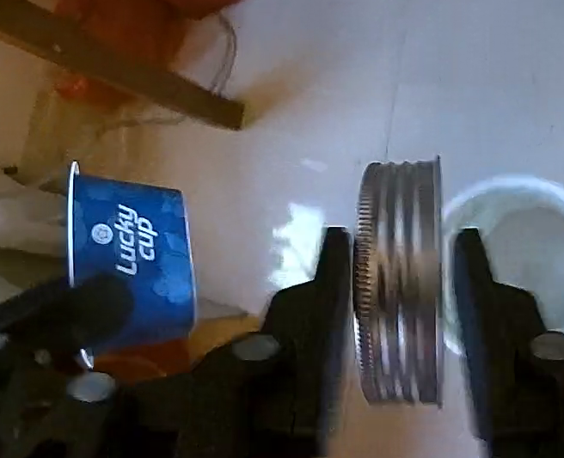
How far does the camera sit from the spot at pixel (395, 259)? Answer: 4.3 in
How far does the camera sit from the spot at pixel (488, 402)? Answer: 2.9 in
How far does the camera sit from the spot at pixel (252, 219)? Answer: 31.5 in
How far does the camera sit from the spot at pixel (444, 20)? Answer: 26.0 in
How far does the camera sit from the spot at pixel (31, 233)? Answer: 30.7 in
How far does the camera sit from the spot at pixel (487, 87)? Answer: 24.6 in
